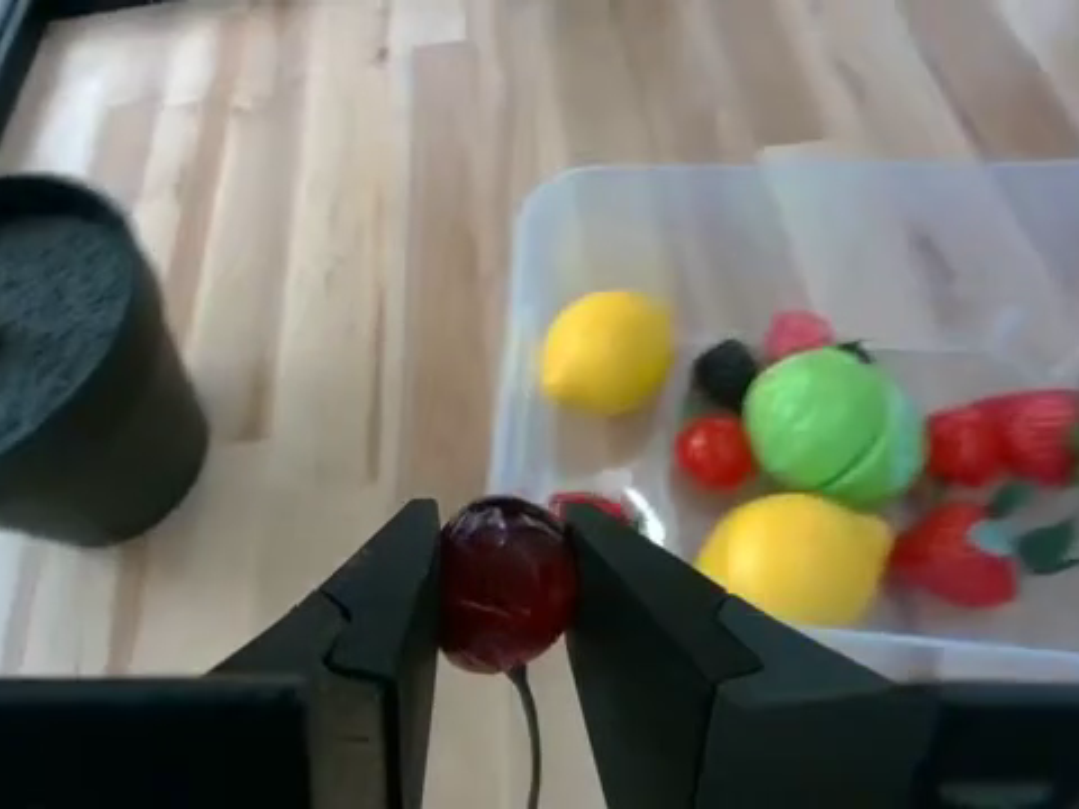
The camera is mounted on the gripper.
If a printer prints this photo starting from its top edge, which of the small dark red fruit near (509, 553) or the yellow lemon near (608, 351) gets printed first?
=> the yellow lemon
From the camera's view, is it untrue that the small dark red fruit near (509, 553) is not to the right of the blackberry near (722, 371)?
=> no
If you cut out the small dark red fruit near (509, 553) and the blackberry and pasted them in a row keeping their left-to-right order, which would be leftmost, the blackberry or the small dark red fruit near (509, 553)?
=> the small dark red fruit
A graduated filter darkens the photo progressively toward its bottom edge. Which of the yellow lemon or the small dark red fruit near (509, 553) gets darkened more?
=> the small dark red fruit
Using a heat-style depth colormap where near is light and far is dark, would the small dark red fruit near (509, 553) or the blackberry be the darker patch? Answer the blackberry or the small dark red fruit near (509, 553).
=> the blackberry
